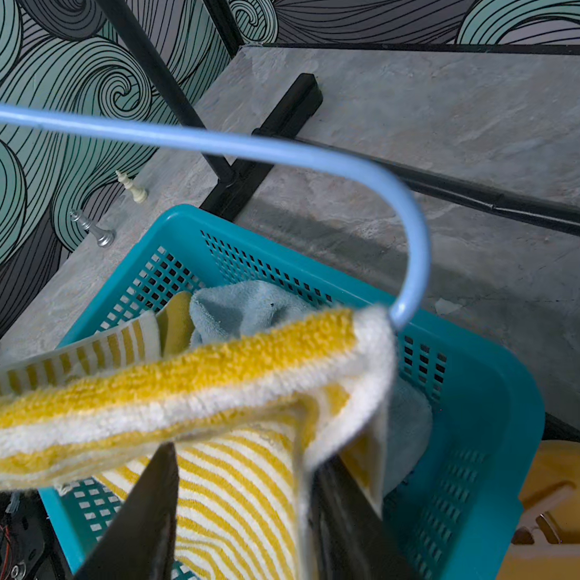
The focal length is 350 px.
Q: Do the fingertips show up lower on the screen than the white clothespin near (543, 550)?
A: No.
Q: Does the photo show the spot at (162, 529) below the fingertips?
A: Yes.
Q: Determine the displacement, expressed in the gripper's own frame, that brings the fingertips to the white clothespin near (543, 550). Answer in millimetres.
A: Go 184 millimetres to the right, 155 millimetres down and 58 millimetres forward.
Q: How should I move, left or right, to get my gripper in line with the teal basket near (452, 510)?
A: The answer is right.
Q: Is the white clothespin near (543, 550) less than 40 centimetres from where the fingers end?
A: yes
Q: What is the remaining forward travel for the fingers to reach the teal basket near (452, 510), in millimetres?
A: 55 millimetres ahead.
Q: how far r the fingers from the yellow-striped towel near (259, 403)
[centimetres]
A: Close to 1.9 centimetres.
